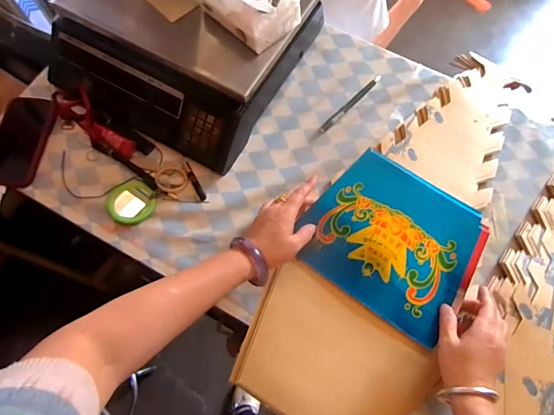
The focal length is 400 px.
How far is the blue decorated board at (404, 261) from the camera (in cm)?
53.2
